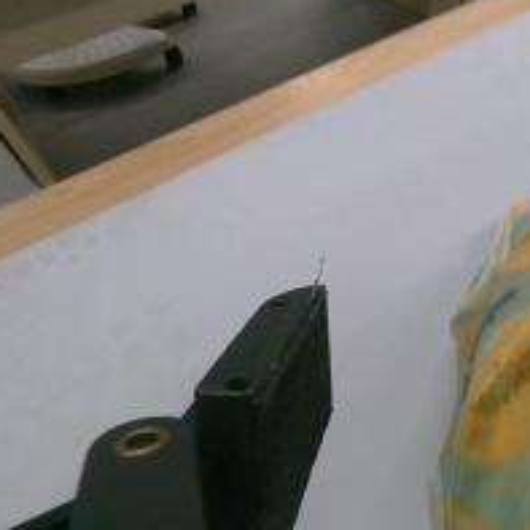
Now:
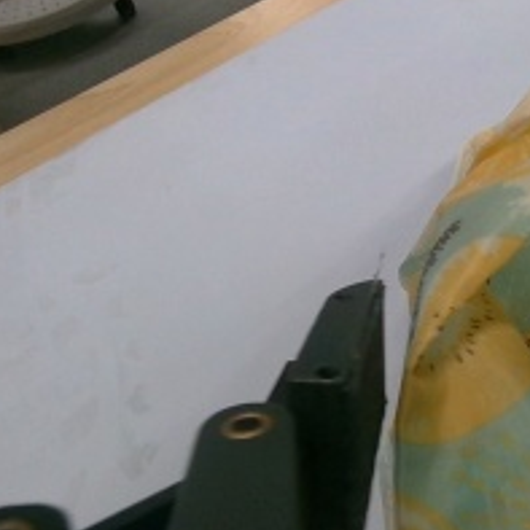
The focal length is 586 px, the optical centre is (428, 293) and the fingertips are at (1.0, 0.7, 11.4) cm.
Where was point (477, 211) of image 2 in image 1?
out of view
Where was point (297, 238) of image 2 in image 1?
[350, 287]
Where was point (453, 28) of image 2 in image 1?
[494, 107]
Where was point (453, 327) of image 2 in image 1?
[507, 375]
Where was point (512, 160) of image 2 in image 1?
out of view
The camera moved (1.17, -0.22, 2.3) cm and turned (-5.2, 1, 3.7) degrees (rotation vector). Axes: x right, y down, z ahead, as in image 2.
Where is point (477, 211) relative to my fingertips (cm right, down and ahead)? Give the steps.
In image 1: out of view, so can't triangulate
Depth by eye ≈ 10.6 cm
Right of the camera = (x − centre x) × depth ÷ focal length = (477 − 428) × 10.6 ÷ 586 = 0.9 cm
Down from the camera = (y − centre y) × depth ÷ focal length = (211 − 293) × 10.6 ÷ 586 = -1.5 cm
From the fingertips = (right, down, depth) − fingertips = (0.9, -1.5, 10.6) − (1.0, 0.7, 11.4) = (-0.1, -2.2, -0.8) cm
Would the fingertips close on that exact spot? no
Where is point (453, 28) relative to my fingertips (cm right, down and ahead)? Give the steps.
In image 1: (494, 107)
Lens distortion: small
Corrected for the turn = (494, 107) rotated by (5.2, -1, -3.7) degrees = (471, 43)
Parallax in x = 471 − 453 = 18 px
Pixels from centre = 471 − 428 = 43 px
Depth = (focal length × move right − pixels from centre × move ahead) ÷ parallax = (586 × 1.17 − 43 × 2.3) ÷ 18 = (685.62 − 98.9) ÷ 18 = 586.72 ÷ 18 = 32.6 cm
Right of the camera ≈ 1.4 cm
Down from the camera ≈ -14.9 cm
From the fingertips = (right, down, depth) − fingertips = (1.4, -14.9, 32.6) − (1.0, 0.7, 11.4) = (0.4, -15.6, 21.2) cm
Would the fingertips close on that exact spot? no
